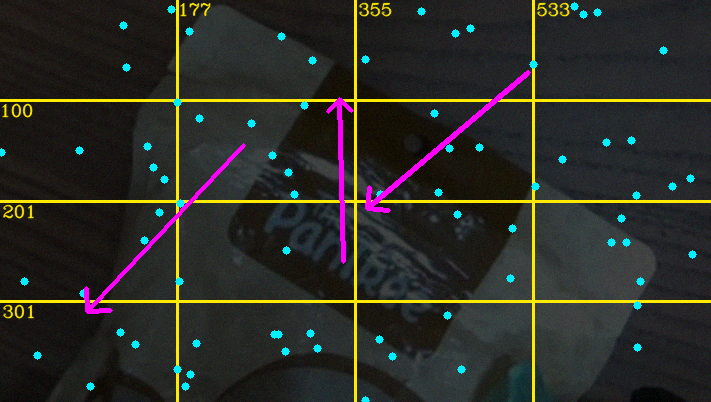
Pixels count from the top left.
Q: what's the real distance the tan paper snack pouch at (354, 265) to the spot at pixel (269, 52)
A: 6.9 centimeters
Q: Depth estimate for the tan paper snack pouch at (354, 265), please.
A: 22.9 centimeters
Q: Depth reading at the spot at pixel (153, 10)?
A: 24.2 centimeters
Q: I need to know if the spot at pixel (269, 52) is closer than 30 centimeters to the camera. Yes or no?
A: yes
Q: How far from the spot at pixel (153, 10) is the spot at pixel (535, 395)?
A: 15.9 centimeters
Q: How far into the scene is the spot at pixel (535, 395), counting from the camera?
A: 22.3 centimeters
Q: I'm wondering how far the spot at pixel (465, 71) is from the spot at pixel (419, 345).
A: 8.3 centimeters
